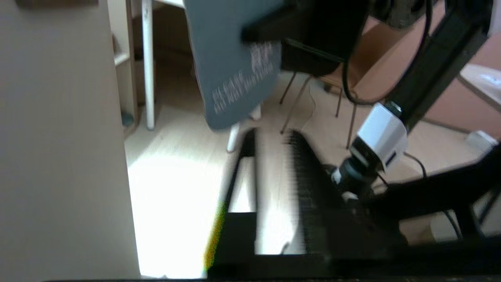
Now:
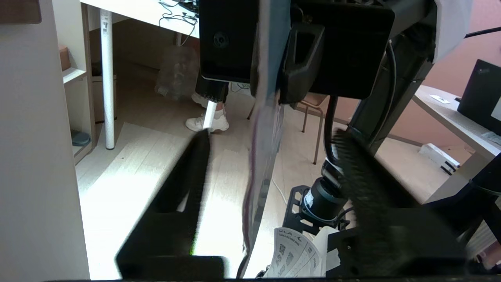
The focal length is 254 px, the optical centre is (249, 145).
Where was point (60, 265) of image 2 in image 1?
[113, 221]
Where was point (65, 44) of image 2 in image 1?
[112, 31]
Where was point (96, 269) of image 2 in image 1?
[140, 235]
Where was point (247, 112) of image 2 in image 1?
[278, 95]
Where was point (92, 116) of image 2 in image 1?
[135, 98]
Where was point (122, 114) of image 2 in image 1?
[161, 97]
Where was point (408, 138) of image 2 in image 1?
[454, 124]
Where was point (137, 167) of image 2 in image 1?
[174, 147]
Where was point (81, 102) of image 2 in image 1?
[126, 85]
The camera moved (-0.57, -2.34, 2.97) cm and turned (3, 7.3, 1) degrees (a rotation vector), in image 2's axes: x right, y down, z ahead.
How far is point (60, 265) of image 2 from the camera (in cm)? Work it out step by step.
Match in image 1: (113, 221)
Lens distortion: small
Corrected for the turn = (113, 221) rotated by (-3, -7.3, -1) degrees = (67, 246)
Parallax in y = 246 - 265 = -19 px
Pixels from centre = 246 - 145 = 101 px
Depth = (focal length * move down - pixels from centre * move ahead) / parallax = (254 * (-2.34) - 101 * 2.97) / (-19) = (-594.36 - 299.97) / (-19) = -894.33 / (-19) = 47.1 cm
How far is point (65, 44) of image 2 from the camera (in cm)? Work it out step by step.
Match in image 1: (112, 31)
Lens distortion: small
Corrected for the turn = (112, 31) rotated by (-3, -7.3, -1) degrees = (69, 41)
Parallax in x = 69 - 65 = 4 px, too small to triangulate
Estimated depth: about 98.9 cm
